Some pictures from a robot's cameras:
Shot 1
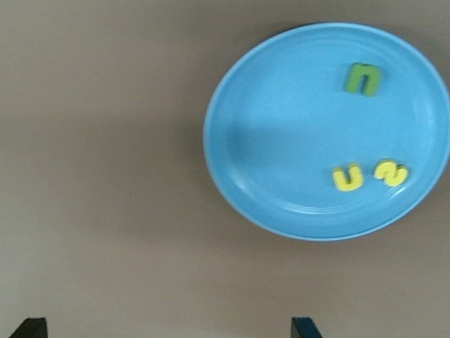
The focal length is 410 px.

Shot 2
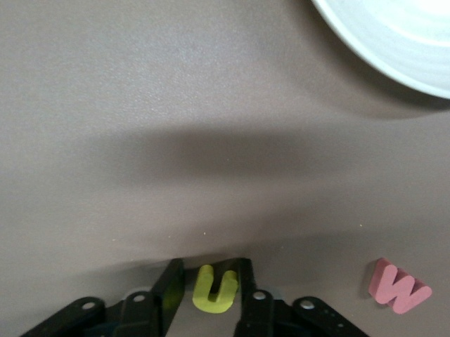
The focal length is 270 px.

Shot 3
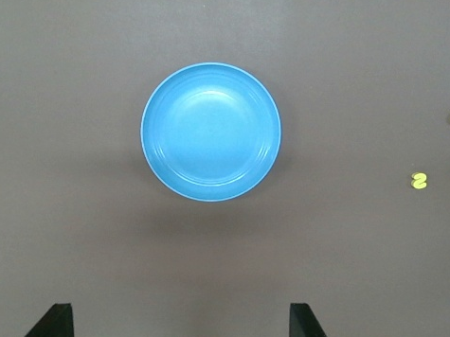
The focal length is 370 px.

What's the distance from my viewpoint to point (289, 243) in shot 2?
15.5 centimeters.
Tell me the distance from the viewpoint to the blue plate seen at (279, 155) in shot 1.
36.9 centimeters.
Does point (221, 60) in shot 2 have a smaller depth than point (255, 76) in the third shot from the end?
Yes.
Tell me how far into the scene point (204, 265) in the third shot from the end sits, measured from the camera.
45.0 centimeters.
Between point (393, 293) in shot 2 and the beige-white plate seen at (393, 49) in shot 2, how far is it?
13.4 centimeters.
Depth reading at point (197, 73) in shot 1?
34.8 centimeters.
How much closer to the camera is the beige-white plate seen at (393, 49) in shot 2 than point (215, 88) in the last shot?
38.9 centimeters.
